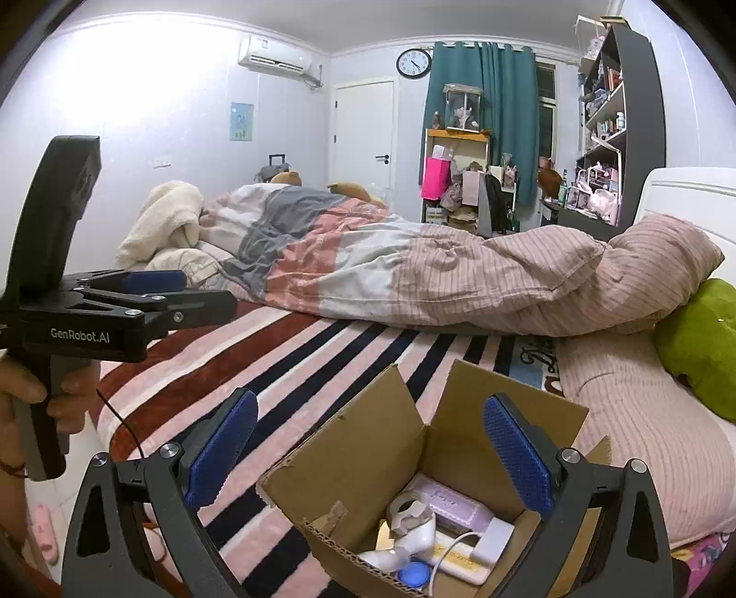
What's the camera's distance to pixel (572, 162) (feet)? A rough figure will do. Number only. 6
For this image, determine the depth of pixel (162, 178). Give it in feet. A rough figure will do. Number only. 5
Tell me the distance between pixel (284, 111) and pixel (314, 283). Give it in feet. A rough figure will do. Number only. 9
Tell me the distance from the viewpoint to pixel (468, 175). Give it in feet. A rough figure will do. Number only. 7
How far is pixel (468, 175) located from pixel (162, 178) (feet)? A rough figure will do. Number only. 9
How far are pixel (290, 408) and pixel (572, 162) from each other (feet)? A rough figure will do. Number only. 10
